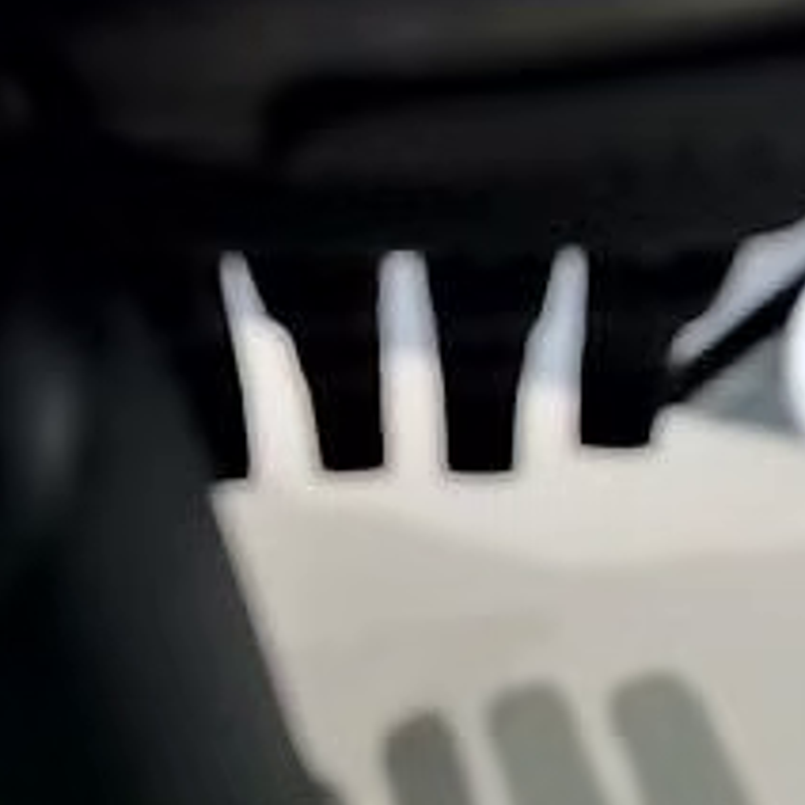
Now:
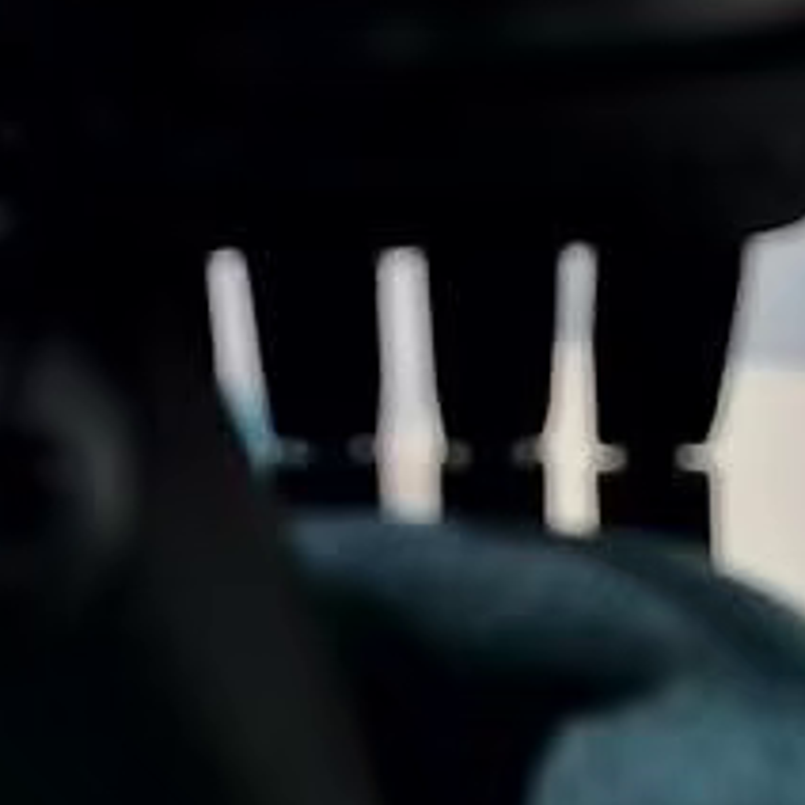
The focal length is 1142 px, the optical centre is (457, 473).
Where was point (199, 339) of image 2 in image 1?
on the gripper
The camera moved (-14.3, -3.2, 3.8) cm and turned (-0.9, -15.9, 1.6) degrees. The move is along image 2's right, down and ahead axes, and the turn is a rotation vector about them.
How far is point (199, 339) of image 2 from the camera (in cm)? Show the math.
In image 1: it moves with the camera, so can't triangulate
Depth by eye ≈ 5.7 cm
